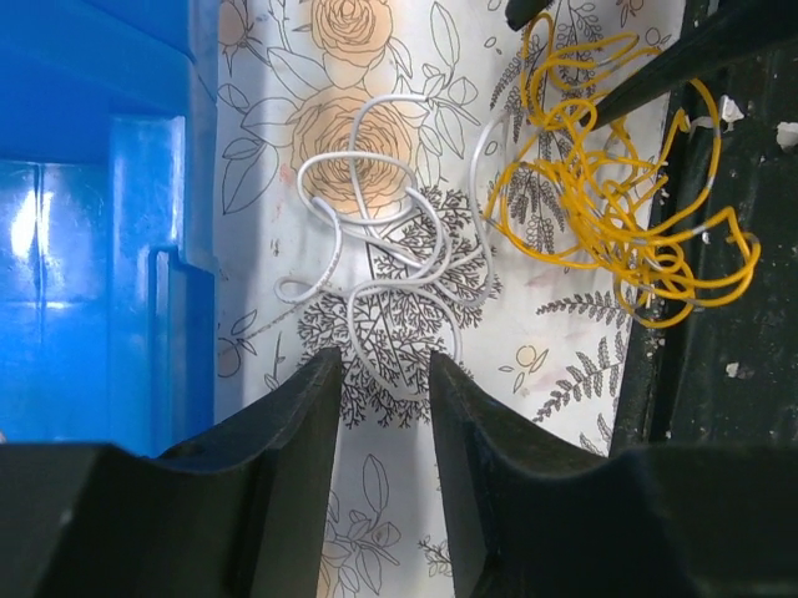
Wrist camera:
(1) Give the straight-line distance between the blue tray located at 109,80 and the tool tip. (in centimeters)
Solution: About 9.9 centimeters straight-line.
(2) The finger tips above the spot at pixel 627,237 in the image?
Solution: No.
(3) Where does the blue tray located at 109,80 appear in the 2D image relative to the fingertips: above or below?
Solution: The blue tray located at 109,80 appears above the fingertips in the 2D image.
